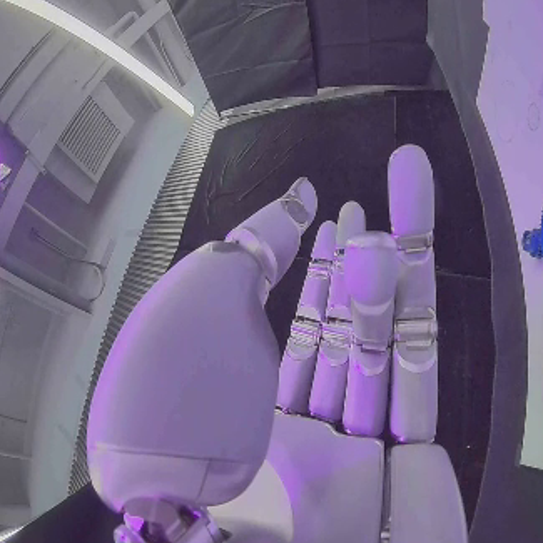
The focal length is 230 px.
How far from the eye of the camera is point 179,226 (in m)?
1.204

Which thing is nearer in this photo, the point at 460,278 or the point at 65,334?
the point at 460,278

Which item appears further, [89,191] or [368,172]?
[89,191]

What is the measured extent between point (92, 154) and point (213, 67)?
1.053 m

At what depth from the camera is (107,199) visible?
4.615 feet

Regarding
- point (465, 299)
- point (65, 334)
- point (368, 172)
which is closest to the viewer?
point (465, 299)

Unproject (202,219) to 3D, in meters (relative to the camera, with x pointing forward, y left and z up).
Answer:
(1.146, 0.355, 0.219)

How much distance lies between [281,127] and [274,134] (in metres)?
0.050

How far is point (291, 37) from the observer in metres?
0.870

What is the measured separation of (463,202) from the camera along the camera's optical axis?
68.1cm

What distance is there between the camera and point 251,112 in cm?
131.7

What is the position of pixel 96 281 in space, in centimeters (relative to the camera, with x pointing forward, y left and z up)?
(128.4, 119.9, -4.5)

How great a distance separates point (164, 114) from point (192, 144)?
0.649 m

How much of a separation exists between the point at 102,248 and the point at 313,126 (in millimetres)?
1493

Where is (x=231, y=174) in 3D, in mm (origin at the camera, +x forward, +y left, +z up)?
(1180, 214, 420)

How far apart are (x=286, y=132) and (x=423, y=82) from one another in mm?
762

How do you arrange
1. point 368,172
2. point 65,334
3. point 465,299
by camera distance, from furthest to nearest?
point 65,334
point 368,172
point 465,299

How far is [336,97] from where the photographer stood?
1.089 metres

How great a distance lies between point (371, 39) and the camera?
800mm

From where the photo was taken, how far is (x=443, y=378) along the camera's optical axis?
0.592 m

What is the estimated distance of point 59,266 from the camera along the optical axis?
1170 millimetres

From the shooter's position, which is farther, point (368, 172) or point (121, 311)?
point (121, 311)

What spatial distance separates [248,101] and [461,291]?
1293mm
